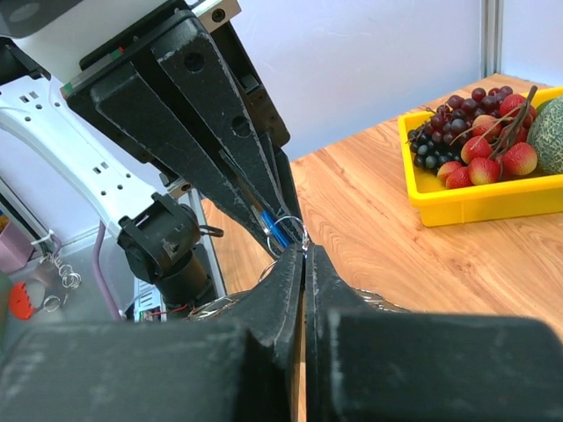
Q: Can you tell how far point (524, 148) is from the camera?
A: 0.448 meters.
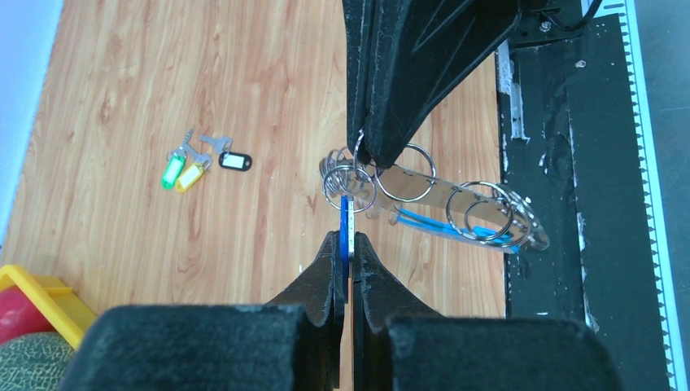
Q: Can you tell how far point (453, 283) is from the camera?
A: 0.347 meters.
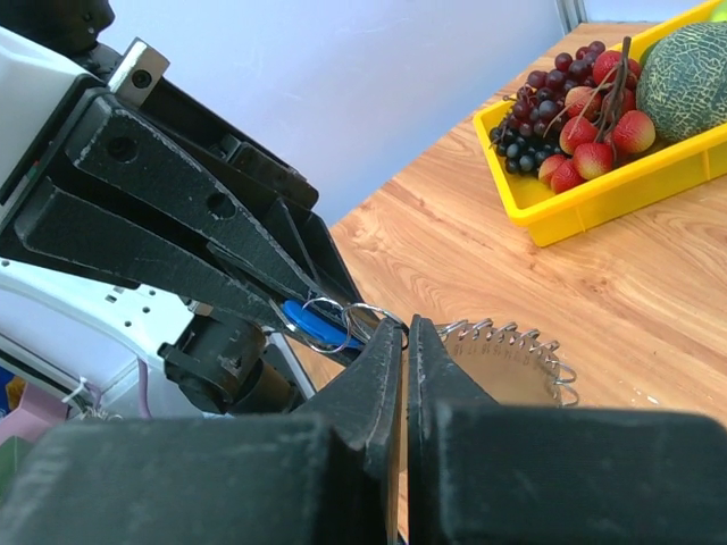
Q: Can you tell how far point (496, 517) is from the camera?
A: 0.030 meters.
